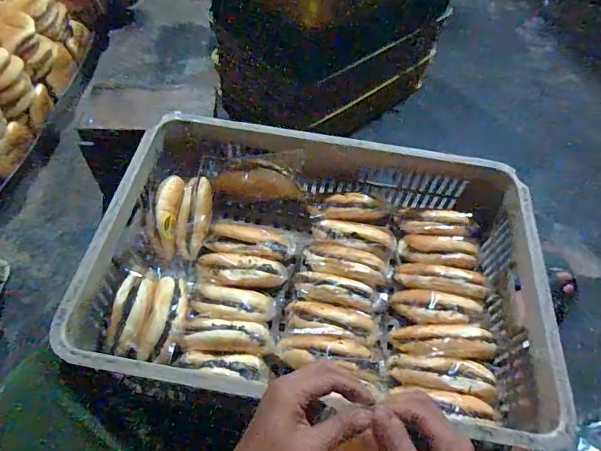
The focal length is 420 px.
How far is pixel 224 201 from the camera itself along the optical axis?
0.739 m

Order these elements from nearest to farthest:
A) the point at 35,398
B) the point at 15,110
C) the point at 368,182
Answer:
the point at 35,398 < the point at 368,182 < the point at 15,110

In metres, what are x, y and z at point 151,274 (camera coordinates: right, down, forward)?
(-0.220, 0.072, 0.611)

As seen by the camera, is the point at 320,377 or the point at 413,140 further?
the point at 413,140

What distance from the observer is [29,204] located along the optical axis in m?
1.064

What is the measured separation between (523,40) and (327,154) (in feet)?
4.858

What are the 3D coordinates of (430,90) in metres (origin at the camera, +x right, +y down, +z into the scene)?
(0.547, -0.571, 1.794)

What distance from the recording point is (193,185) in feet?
2.252

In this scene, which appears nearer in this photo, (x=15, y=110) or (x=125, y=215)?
(x=125, y=215)

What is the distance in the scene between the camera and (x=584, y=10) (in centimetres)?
172.4

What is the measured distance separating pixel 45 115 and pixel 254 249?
858 millimetres

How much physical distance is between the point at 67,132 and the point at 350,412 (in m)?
1.185

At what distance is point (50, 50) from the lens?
1.141 meters

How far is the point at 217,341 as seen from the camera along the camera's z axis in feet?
1.874

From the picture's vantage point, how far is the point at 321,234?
2.269 ft

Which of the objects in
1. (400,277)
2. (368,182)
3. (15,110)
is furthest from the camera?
(15,110)

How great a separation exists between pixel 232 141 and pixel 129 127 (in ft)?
1.404

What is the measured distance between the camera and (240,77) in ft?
3.658

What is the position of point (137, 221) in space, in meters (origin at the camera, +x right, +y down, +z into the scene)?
(-0.256, -0.006, 0.648)

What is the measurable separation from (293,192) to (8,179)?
2.527ft

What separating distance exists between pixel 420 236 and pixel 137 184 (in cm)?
47.3

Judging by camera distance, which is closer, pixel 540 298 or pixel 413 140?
pixel 540 298

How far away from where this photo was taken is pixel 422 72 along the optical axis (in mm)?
1329
